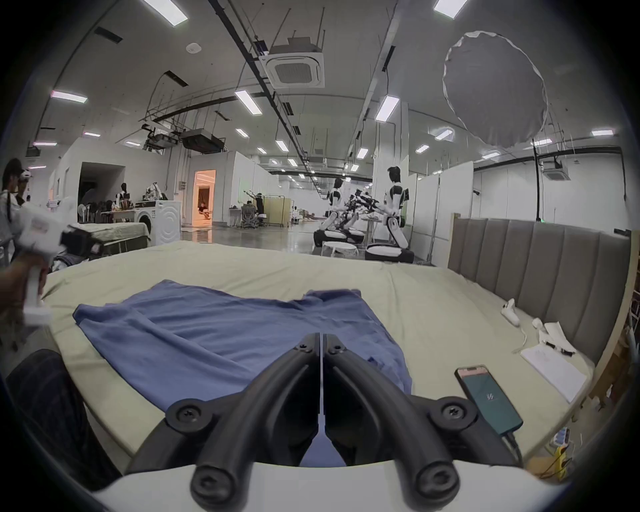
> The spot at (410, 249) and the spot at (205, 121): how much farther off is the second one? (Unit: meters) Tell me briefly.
1.52 metres behind.
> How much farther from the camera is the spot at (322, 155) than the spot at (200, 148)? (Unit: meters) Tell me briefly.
2.74 metres behind.
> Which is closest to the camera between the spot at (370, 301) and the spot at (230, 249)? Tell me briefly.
The spot at (370, 301) sits closer.
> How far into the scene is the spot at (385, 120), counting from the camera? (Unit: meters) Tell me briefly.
Close to 3.90 metres.
